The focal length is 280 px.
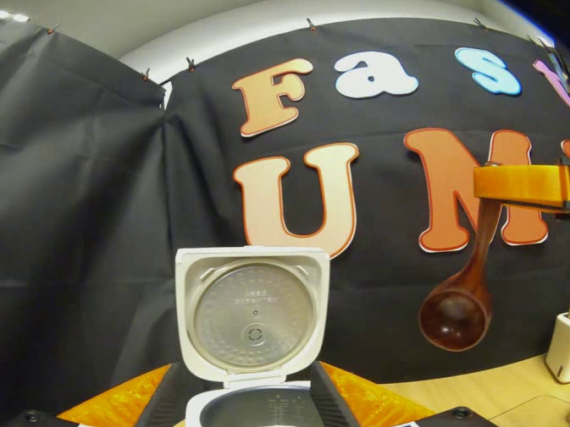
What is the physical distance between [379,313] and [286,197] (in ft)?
1.273

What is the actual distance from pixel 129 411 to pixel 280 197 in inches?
24.98

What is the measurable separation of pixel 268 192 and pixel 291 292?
36.3 centimetres

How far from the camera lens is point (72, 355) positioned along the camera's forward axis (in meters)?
0.410

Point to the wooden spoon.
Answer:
(458, 309)

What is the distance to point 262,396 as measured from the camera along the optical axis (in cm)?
34.4

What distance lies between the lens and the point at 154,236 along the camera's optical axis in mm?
761

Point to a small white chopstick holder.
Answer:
(569, 347)

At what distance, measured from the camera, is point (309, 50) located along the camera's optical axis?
80.5 cm

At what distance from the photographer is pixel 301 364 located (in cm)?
40.4

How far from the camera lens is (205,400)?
298mm

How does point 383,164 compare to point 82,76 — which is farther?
point 82,76

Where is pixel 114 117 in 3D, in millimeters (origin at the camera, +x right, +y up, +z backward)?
(-574, 418, -768)

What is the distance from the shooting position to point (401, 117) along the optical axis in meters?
0.598

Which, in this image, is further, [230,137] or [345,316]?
[230,137]

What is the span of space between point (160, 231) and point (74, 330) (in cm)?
43.7

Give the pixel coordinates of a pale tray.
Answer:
[536, 419]

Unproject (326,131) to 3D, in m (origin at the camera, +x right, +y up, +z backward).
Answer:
(0.112, 0.243, -0.672)

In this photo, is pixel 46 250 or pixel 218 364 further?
pixel 46 250

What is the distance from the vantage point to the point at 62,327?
0.418m
